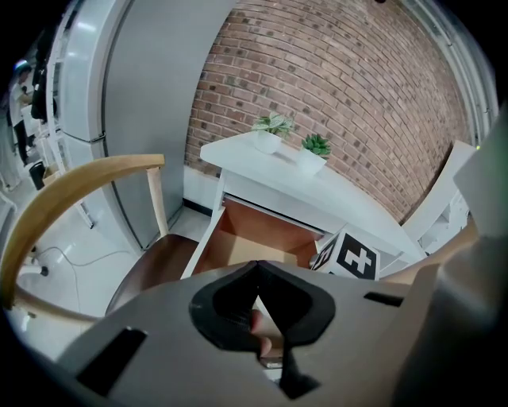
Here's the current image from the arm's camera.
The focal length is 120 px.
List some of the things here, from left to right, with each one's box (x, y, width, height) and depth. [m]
open drawer: [182, 198, 140, 80], 0.351 m
potted green plant: [252, 112, 42, 42], 0.218 m
potted green plant: [297, 134, 34, 42], 0.228 m

